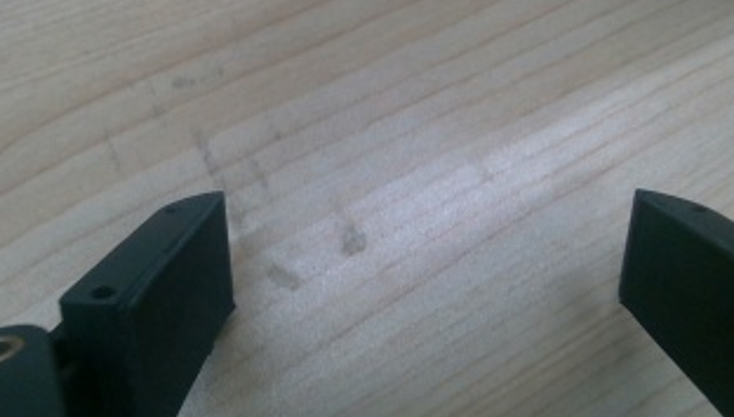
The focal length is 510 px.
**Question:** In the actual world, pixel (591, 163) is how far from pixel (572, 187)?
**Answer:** Best guess: 0.8 centimeters.

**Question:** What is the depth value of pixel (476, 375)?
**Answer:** Depth: 10.7 centimeters.

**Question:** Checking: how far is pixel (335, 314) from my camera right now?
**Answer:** The depth is 11.0 centimeters.

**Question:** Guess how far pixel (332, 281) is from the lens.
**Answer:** Approximately 11.2 centimeters.

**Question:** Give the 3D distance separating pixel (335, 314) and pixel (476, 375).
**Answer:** I get 3.2 centimeters.

